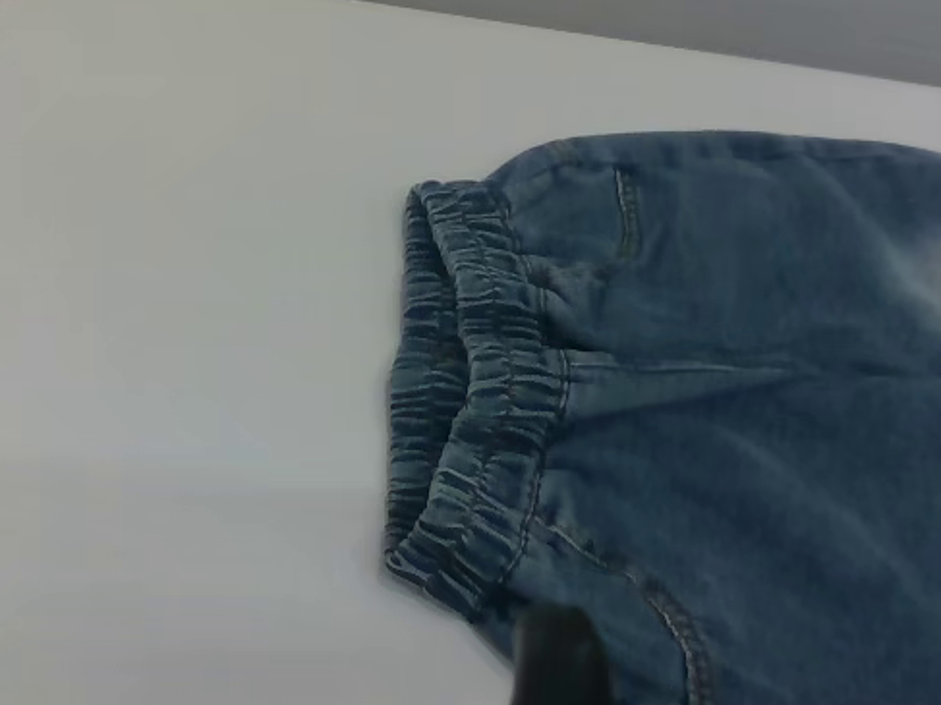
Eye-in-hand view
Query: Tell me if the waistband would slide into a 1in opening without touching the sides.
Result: No
